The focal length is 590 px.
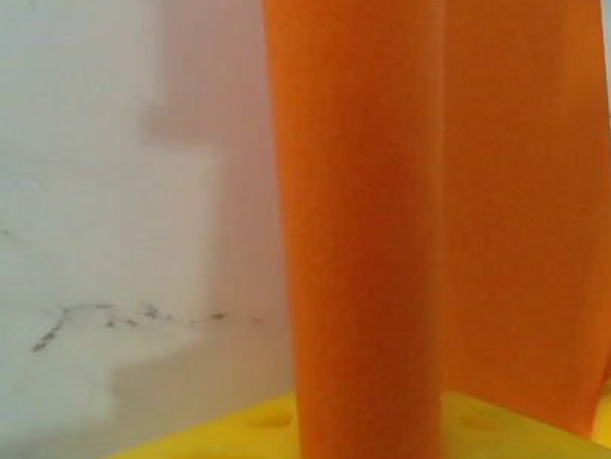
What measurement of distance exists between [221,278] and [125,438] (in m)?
0.025

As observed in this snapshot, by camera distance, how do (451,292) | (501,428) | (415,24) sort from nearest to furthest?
(415,24)
(501,428)
(451,292)

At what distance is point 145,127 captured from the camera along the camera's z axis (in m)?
0.079

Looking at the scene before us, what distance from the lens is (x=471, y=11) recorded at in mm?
94

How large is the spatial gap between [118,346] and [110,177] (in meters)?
0.022

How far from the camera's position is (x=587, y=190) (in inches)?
4.25

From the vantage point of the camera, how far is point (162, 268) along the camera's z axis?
3.23 inches

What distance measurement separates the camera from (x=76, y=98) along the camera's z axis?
2.99 inches

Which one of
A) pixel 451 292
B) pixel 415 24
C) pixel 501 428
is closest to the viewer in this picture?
pixel 415 24

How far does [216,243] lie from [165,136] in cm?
1.6

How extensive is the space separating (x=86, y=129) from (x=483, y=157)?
0.061 metres

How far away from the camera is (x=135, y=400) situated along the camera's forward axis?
8.3 cm

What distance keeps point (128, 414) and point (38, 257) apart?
0.024 metres

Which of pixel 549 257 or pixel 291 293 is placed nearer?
pixel 291 293

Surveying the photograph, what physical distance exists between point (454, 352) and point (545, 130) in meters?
0.043

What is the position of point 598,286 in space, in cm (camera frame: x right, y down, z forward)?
(5.8, 1.1, 11.2)

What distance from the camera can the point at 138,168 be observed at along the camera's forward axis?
0.260 feet

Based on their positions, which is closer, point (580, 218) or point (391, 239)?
point (391, 239)

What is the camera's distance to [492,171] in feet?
0.326

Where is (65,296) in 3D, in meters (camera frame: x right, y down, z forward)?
(-0.030, 0.009, 0.078)

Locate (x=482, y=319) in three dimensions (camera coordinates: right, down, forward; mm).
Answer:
(31, 16, 102)

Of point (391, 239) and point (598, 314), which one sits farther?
point (598, 314)

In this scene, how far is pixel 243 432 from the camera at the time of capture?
76 millimetres
